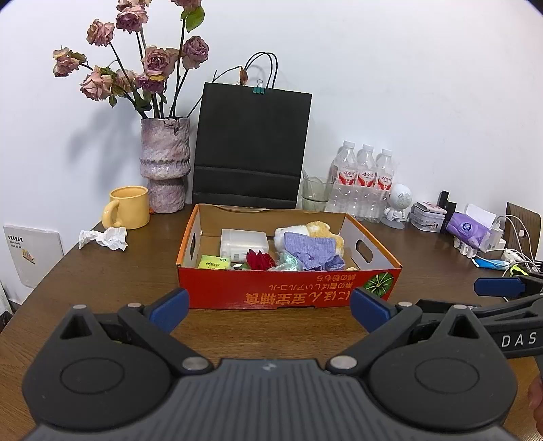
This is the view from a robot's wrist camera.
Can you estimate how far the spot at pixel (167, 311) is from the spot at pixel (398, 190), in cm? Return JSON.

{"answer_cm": 75.5}

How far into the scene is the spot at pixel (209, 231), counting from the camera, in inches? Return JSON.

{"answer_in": 20.8}

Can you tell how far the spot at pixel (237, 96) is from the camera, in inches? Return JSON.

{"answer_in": 20.6}

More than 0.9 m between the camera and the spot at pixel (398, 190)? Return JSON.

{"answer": false}

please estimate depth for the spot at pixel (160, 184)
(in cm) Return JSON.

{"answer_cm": 58.1}

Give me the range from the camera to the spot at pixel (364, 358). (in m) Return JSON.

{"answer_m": 0.060}

